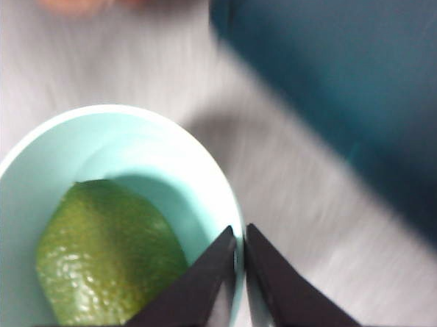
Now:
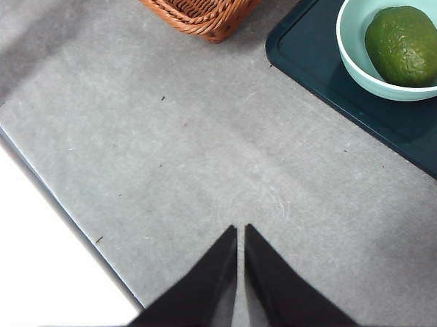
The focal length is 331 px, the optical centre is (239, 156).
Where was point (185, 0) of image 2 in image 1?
out of view
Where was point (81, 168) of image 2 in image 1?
out of view
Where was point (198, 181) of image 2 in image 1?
hidden
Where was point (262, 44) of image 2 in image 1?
[202, 8]
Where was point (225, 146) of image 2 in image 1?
hidden
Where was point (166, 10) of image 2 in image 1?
out of view
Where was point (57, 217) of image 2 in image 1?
out of view
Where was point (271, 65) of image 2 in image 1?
[215, 50]
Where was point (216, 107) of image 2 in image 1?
hidden
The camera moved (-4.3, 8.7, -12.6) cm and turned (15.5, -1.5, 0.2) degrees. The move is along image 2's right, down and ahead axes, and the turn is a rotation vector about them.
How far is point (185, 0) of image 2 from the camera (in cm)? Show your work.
In image 1: out of view, so can't triangulate
Depth ≈ 39.2 cm
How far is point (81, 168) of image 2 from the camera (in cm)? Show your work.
In image 1: out of view, so can't triangulate
Depth ≈ 35.3 cm
